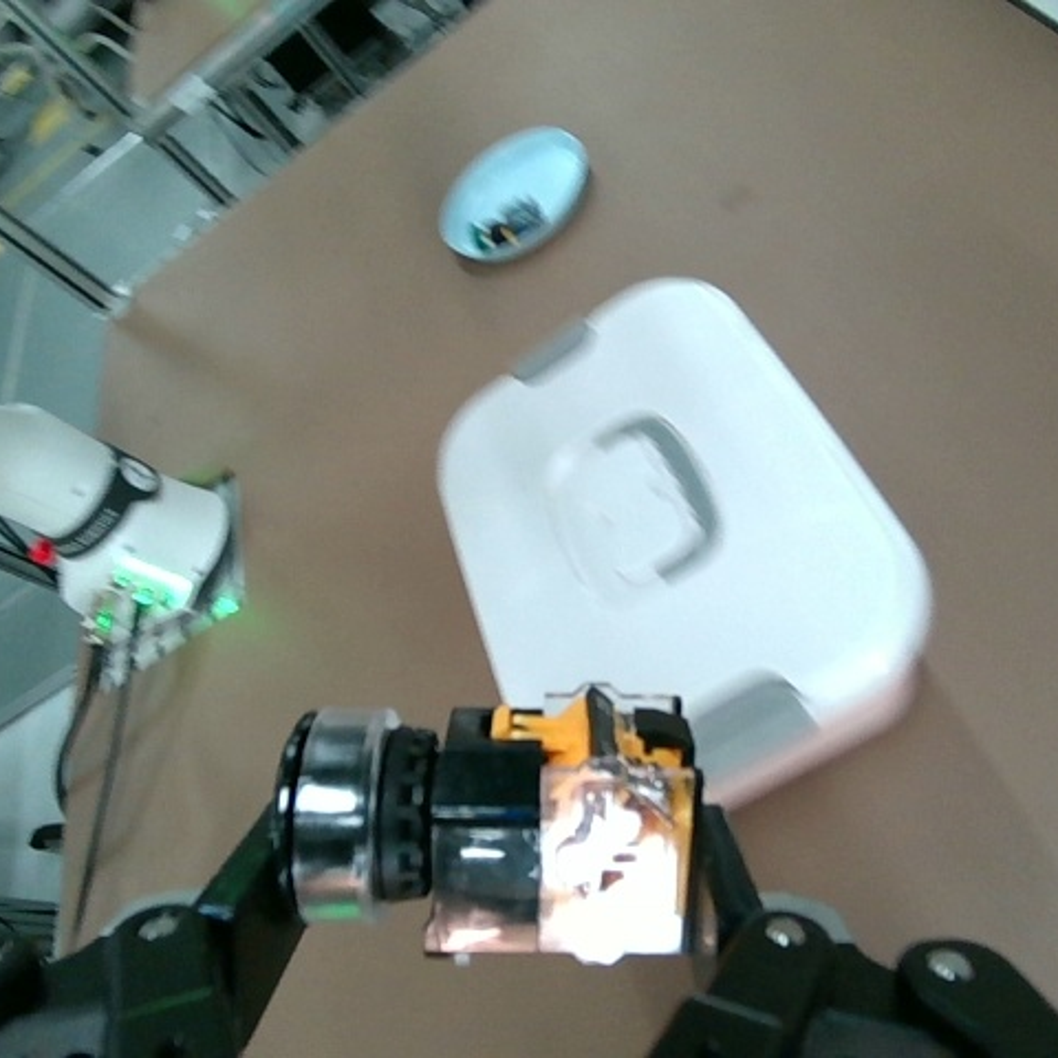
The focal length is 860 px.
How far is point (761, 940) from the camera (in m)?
0.11
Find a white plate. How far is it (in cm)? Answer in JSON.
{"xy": [536, 166], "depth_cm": 98.0}
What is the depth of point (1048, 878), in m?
0.46
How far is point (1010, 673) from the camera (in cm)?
51.8
